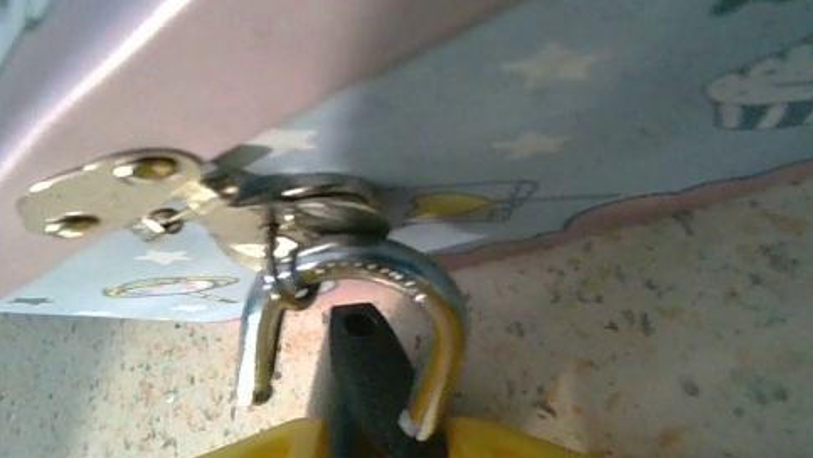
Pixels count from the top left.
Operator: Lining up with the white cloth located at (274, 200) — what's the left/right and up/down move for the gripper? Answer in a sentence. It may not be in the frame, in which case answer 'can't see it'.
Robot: can't see it
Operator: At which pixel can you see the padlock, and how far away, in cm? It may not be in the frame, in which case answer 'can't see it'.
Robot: (367, 379), 9.1 cm
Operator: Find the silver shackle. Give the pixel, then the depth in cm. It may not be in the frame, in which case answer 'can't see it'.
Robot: (418, 287), 7.3 cm
